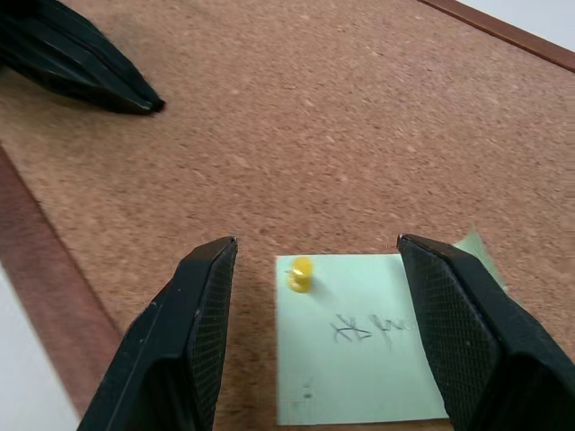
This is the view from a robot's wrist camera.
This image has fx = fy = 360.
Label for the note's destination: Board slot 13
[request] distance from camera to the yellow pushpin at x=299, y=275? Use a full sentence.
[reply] Along the camera's viewing axis, the yellow pushpin at x=299, y=275 is 4.2 inches out.
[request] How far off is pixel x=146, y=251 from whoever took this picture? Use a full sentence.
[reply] From the lens, pixel x=146, y=251 is about 4.7 inches away.
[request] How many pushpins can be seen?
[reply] Just one
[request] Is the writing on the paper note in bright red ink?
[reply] No, the writing is dark.
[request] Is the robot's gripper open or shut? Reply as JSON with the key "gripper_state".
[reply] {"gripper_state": "open"}
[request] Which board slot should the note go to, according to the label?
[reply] Slot 13
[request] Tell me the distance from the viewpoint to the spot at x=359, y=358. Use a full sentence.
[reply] In this image, the depth of the spot at x=359, y=358 is roughly 4.0 inches.
